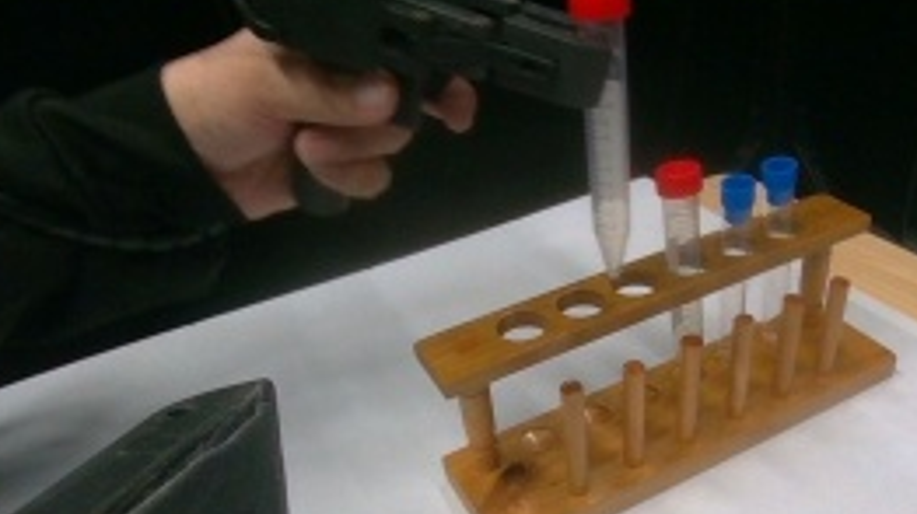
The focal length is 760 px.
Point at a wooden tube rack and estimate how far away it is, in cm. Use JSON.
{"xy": [544, 477], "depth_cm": 35.5}
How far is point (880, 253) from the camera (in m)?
0.567
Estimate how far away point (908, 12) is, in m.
1.409
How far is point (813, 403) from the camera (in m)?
0.392
